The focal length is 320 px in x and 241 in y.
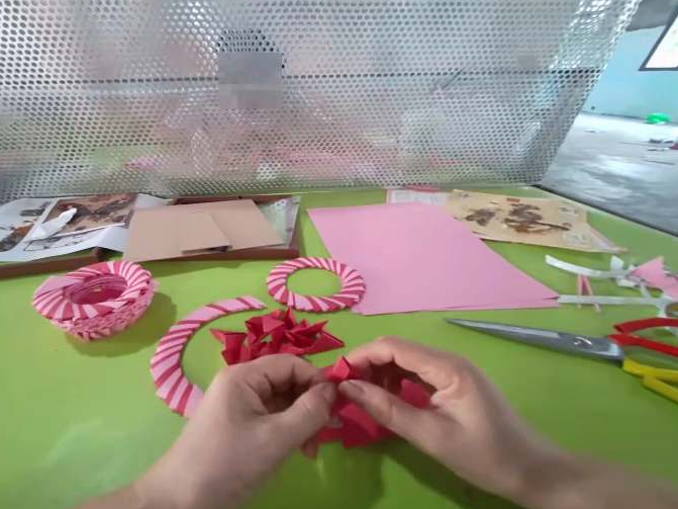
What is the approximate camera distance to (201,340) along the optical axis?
29.5 cm

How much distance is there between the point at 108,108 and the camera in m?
0.812

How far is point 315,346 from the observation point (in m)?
0.300

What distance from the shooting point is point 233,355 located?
0.904 ft

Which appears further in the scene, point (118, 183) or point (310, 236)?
point (118, 183)

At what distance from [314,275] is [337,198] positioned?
266 mm

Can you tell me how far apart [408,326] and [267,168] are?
56.4 cm

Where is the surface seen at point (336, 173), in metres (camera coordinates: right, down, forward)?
(-0.005, -0.251, 0.720)

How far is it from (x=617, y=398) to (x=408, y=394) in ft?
0.524

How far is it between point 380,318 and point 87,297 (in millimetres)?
296

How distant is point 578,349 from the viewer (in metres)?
0.330

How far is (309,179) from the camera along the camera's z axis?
2.249ft

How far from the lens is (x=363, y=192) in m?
0.635

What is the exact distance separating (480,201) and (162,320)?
0.569m

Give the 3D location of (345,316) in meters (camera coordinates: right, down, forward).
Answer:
(0.003, 0.078, 0.343)

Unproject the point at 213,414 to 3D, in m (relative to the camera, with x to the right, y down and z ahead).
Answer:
(-0.065, 0.106, 0.174)

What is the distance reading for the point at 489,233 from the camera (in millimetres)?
511

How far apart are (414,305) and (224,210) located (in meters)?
0.322

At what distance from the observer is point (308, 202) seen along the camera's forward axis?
0.562m
